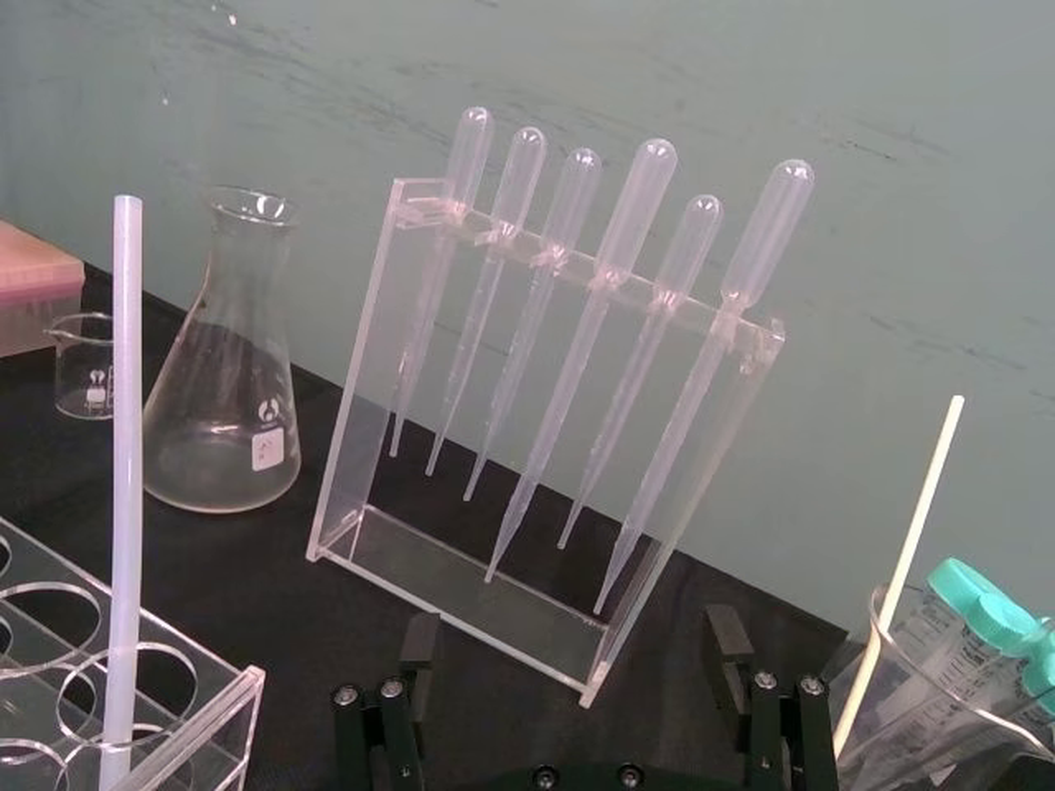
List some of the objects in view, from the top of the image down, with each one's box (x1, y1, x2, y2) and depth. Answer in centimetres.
plastic transfer pipette: [389, 107, 493, 456], 24.3 cm
plastic transfer pipette: [425, 127, 546, 475], 24.1 cm
clear acrylic pipette rack: [307, 127, 783, 707], 72.2 cm
plastic transfer pipette: [485, 140, 676, 582], 21.9 cm
plastic transfer pipette: [465, 148, 602, 501], 23.3 cm
plastic transfer pipette: [593, 160, 814, 613], 21.6 cm
glass Erlenmeyer flask: [143, 186, 302, 513], 31.0 cm
plastic transfer pipette: [559, 194, 722, 549], 22.2 cm
small glass beaker: [45, 313, 114, 420], 33.7 cm
small glass beaker: [824, 587, 1055, 791], 25.9 cm

